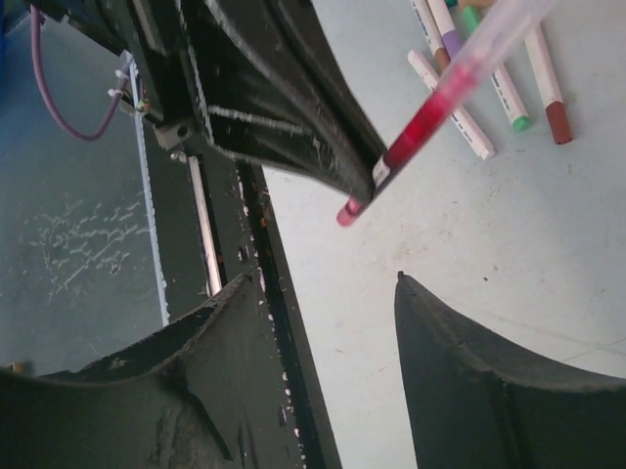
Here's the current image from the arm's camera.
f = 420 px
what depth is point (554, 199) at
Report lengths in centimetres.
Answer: around 30.1 centimetres
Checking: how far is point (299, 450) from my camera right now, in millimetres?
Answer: around 350 millimetres
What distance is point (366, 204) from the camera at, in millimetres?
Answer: around 184 millimetres
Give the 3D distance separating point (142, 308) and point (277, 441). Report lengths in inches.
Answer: around 8.2 inches
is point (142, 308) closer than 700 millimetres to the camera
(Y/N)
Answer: Y
